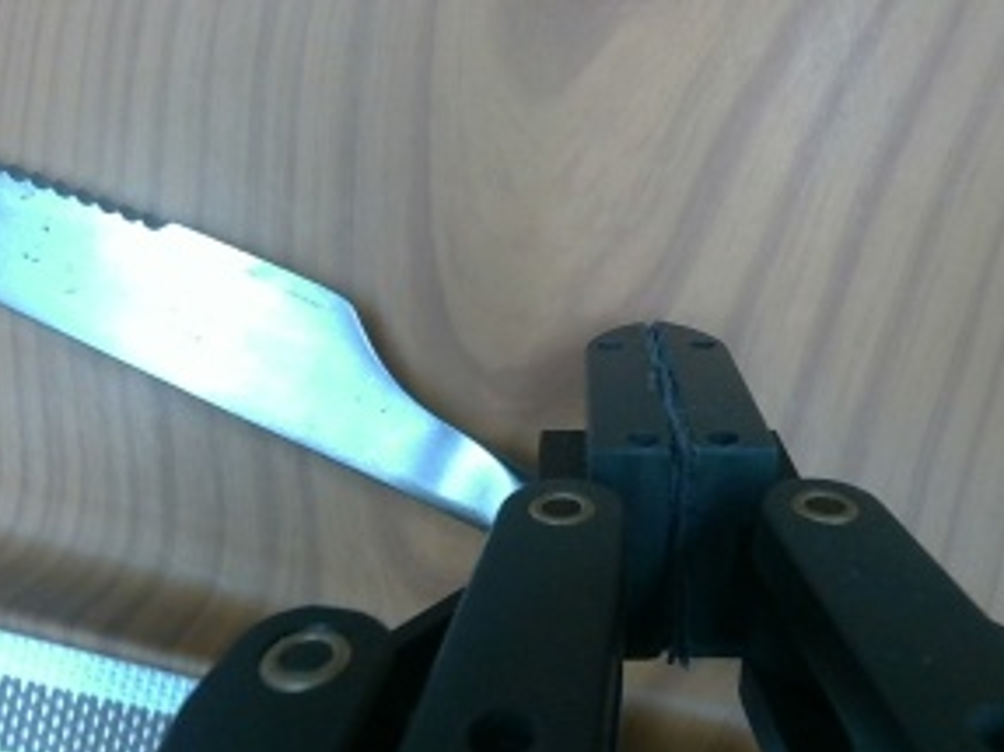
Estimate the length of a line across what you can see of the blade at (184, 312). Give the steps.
Actual span ≈ 2.1 cm
Endpoints: (155, 377), (216, 244)
Apparent span = √((216 − 155)² + (377 − 244)²) = 146 px
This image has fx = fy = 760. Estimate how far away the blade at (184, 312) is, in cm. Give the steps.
Depth = focal length × actual span ÷ apparent span = 760 × 2.1 ÷ 146 = 10.9 cm
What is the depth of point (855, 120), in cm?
10.9
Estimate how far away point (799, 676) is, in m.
0.071
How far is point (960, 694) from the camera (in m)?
0.052
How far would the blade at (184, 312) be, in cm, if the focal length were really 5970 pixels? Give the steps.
Depth = focal length × actual span ÷ apparent span = 5970 × 2.1 ÷ 146 = 85.9 cm
